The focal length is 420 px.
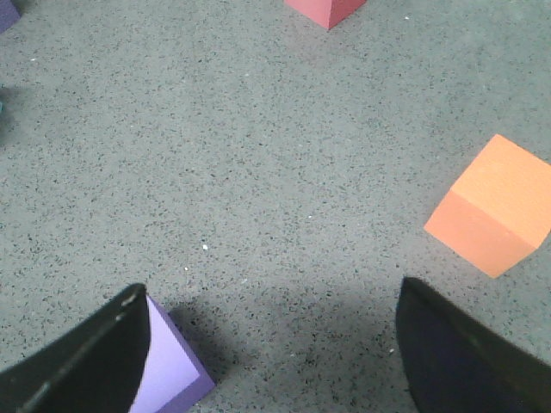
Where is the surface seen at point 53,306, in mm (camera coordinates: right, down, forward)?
(-153, 77, 299)

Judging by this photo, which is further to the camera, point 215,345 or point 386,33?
point 386,33

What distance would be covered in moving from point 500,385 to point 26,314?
31.3 cm

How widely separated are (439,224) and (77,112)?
318 mm

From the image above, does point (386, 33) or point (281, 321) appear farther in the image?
point (386, 33)

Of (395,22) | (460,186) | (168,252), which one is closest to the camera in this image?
(460,186)

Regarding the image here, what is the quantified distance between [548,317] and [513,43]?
0.886ft

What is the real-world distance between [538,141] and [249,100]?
25.2 cm

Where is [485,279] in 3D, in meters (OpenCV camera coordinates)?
(0.153, 0.059, 0.307)

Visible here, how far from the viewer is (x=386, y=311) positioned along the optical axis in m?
0.30

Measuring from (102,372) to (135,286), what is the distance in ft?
0.09

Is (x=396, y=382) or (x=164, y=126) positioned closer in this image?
(x=396, y=382)

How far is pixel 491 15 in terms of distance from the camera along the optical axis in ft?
1.44

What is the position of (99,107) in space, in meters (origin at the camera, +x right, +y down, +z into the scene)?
(-0.156, -0.080, 0.383)

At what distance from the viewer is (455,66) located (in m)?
0.41

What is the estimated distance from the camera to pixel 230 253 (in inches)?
12.50

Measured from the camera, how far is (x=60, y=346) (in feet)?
0.27

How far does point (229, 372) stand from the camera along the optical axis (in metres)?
0.28

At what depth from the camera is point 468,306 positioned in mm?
298

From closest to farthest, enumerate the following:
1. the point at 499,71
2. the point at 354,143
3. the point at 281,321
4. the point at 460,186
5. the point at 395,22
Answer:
the point at 460,186 < the point at 281,321 < the point at 354,143 < the point at 499,71 < the point at 395,22

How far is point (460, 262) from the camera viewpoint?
31.3cm

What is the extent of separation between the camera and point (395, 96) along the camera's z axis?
0.39 metres

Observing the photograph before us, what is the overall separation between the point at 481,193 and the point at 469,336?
0.690 feet
